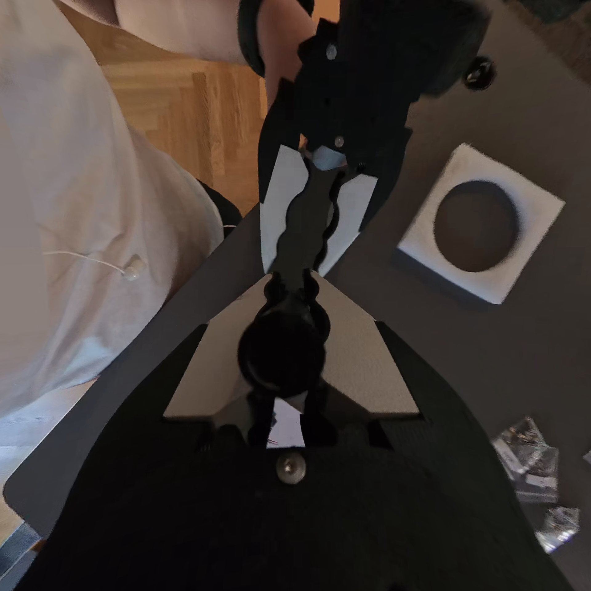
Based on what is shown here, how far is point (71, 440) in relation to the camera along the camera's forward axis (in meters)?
0.280

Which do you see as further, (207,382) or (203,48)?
(203,48)

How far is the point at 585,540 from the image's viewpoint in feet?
0.879

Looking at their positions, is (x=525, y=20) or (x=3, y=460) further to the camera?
(x=3, y=460)

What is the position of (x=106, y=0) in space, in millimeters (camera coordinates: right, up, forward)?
(-175, 274, 230)

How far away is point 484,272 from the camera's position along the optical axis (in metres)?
0.250

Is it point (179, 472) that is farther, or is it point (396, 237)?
point (396, 237)

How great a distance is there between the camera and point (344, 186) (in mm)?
176

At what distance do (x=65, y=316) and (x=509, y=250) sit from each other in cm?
41.1

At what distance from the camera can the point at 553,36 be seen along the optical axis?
48.94 inches

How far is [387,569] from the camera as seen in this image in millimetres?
38

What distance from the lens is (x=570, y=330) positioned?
0.850 ft

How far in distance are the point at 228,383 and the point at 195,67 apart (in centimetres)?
177.3

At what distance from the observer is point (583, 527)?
0.267 metres

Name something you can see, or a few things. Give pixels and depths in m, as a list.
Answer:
- black screwdriver [281,355]: 0.062 m
- white foam block [425,230]: 0.246 m

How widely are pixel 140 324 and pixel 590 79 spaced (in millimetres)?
2214

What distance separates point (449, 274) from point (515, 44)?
24.1 centimetres

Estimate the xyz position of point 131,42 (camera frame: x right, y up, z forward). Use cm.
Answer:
(-84.7, 130.3, 127.9)
